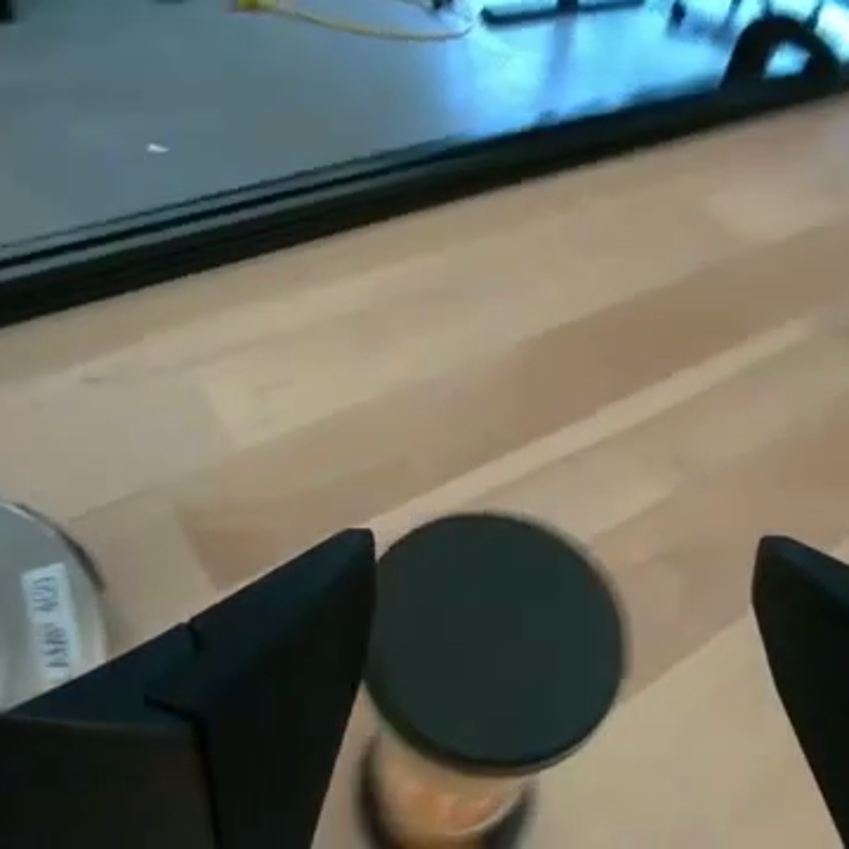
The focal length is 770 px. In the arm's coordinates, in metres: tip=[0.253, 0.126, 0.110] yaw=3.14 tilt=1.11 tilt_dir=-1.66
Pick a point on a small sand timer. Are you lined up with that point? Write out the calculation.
Small sand timer: pixel (496, 647)
Where the gripper would land, going straight down: (525, 646)
Gap right in the image ≈ -0.005 m
Gap up in the image ≈ -0.001 m
Image right, in the arm's axes = (cos(yaw), sin(yaw)) = (cos(3.14), sin(3.14)) = (-1.000, 0.002)
Image up, in the arm's axes = (-sin(yaw), cos(yaw)) = (-0.002, -1.000)
Move = gap right × image right + gap up × image up = -0.005 × (-1.000, 0.002) + (-0.001) × (-0.002, -1.000) = (0.005, 0.001) m
New position = tip + move = (0.253, 0.126) + (0.005, 0.001) = (0.258, 0.127) m
Length of the move = √(0.005² + 0.001²) = 0.005 m
Lined up (within 0.02 m)? 0.005 < 0.02, so yes
